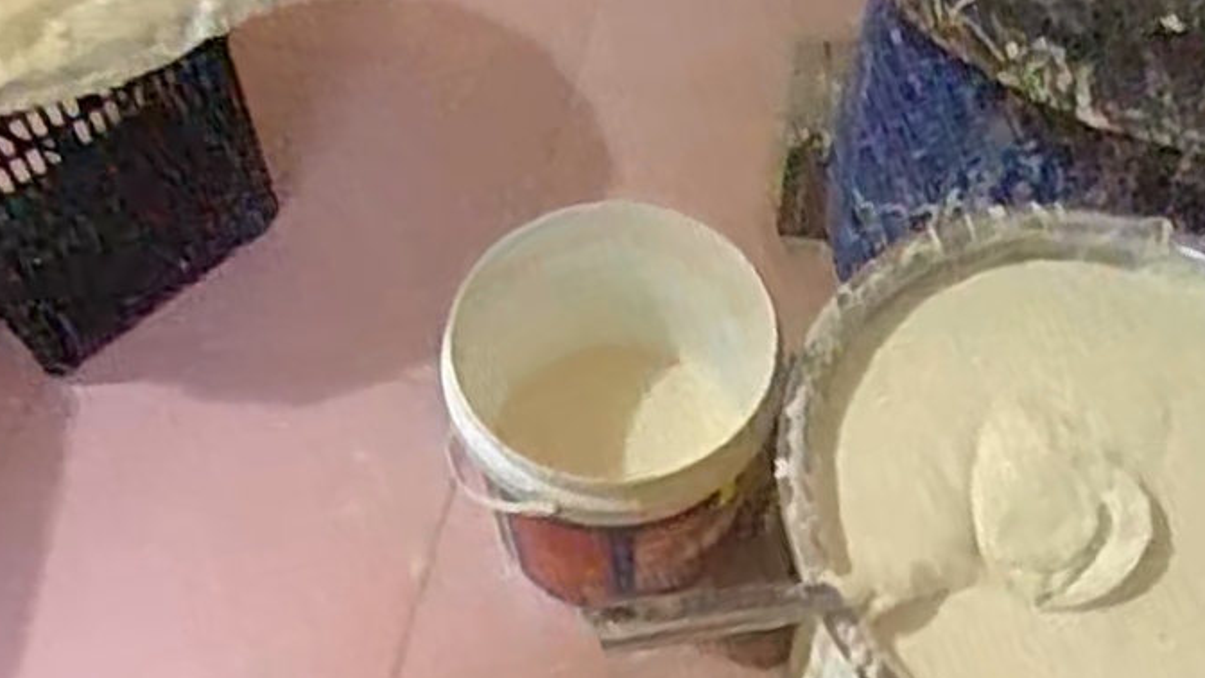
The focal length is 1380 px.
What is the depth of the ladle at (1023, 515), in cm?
79.9
